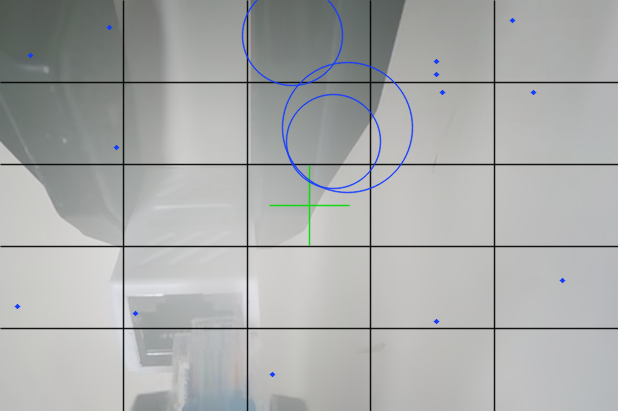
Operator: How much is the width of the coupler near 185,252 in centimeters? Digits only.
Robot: 2.0
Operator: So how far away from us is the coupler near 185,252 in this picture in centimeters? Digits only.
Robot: 7.6
